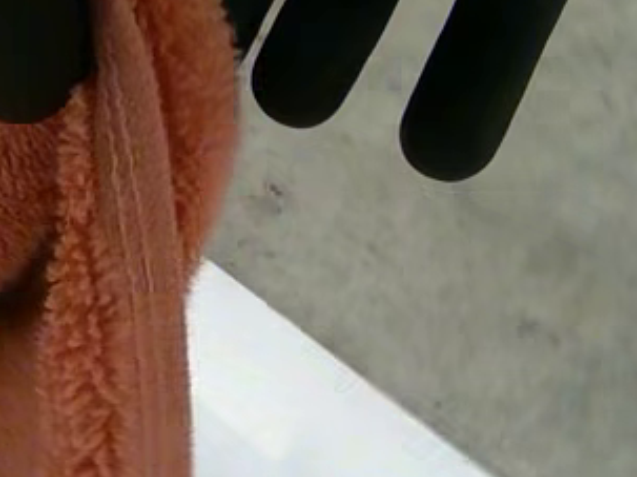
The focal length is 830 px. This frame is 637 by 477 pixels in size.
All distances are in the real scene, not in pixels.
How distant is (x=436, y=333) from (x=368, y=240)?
83 mm

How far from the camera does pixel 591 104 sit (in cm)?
57.5

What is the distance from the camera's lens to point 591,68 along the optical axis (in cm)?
56.9

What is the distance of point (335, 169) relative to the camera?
0.625m

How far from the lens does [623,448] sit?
2.057 feet

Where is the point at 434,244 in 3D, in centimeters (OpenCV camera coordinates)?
(8.2, 0.3, 62.2)

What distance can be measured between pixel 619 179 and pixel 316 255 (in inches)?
8.50

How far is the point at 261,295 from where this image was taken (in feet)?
2.169

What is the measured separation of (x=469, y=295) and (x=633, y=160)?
0.469 feet

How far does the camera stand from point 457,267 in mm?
622

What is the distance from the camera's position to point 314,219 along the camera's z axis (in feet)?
2.093

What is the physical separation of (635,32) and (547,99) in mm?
68

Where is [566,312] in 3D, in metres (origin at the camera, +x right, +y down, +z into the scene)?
(0.169, 0.049, 0.613)

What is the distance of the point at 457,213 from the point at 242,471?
0.832 ft

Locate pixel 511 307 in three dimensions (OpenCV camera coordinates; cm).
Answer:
(13.4, 4.7, 62.1)

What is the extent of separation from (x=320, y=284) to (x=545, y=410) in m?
0.180

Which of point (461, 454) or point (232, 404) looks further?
point (461, 454)

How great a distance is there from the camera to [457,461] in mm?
630

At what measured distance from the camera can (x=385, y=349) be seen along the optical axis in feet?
2.128
